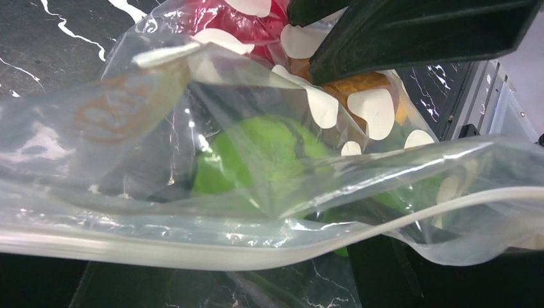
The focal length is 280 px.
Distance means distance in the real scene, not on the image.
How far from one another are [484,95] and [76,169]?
55.1cm

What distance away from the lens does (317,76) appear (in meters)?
0.12

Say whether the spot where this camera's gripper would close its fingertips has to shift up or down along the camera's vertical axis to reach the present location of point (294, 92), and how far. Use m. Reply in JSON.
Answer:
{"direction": "up", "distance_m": 0.046}

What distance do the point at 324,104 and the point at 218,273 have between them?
0.12 metres

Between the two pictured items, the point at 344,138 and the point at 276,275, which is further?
the point at 276,275

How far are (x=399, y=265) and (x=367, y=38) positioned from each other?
0.279ft

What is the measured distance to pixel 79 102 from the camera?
152mm

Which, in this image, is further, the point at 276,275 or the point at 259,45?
the point at 276,275

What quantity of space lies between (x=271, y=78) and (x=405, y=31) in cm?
5.8

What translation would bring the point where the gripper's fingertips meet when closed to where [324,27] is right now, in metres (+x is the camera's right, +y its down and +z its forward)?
(0.035, -0.091, 0.009)

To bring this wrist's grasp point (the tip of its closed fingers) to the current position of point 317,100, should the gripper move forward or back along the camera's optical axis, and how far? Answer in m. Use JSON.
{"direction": "back", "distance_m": 0.028}

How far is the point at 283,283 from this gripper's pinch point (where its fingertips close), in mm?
88

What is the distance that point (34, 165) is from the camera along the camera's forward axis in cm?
13.9

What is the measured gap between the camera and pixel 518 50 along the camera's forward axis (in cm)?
46.3

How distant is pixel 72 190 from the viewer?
0.466 ft

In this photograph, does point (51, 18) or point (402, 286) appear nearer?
point (402, 286)

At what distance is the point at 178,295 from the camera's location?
161mm

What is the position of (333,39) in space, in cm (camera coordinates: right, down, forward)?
(2.7, -4.8, 11.3)

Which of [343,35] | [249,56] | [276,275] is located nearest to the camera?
[343,35]

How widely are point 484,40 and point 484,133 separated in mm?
386

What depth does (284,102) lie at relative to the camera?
0.410 ft

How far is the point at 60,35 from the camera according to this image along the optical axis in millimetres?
156

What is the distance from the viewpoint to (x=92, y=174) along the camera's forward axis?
0.15 meters

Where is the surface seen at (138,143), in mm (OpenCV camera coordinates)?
(-71, -7, 152)

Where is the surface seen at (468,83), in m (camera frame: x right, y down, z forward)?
(0.312, -0.113, 0.423)

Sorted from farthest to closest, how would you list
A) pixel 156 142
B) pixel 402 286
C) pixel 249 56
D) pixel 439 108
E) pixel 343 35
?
1. pixel 439 108
2. pixel 156 142
3. pixel 249 56
4. pixel 343 35
5. pixel 402 286
